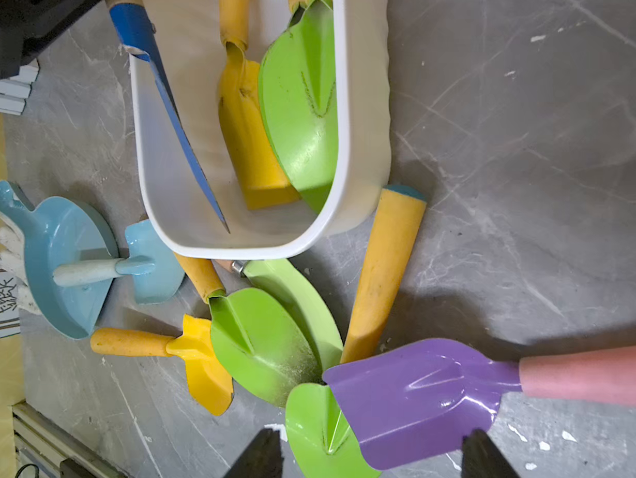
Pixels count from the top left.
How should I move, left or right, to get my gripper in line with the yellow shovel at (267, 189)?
That's left.
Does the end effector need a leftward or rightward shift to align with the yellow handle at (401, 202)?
Right, as far as I can tell.
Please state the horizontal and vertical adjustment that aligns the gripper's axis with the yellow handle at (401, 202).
To line the gripper up with the yellow handle at (401, 202) in its own frame, it should move 18 mm right and 26 mm up.
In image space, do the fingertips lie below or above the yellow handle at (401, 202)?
In the shot, the fingertips are below the yellow handle at (401, 202).
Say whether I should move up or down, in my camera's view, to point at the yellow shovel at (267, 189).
It has to go up to point at the yellow shovel at (267, 189).
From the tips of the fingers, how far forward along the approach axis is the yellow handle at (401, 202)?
Still 110 mm.
